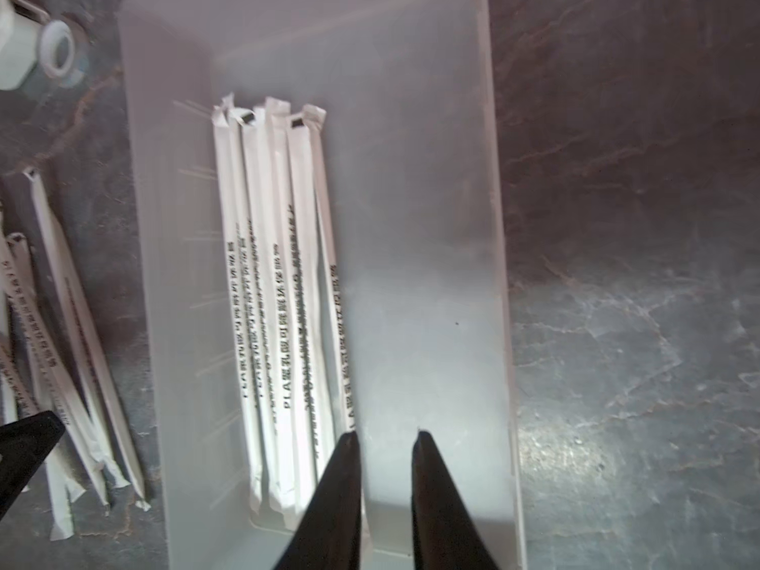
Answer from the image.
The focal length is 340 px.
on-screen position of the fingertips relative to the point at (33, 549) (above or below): above
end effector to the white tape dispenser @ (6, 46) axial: 23.1 centimetres
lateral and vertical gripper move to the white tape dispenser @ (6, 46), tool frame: left 28.5 centimetres / up 10.8 centimetres
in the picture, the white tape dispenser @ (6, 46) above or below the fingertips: above
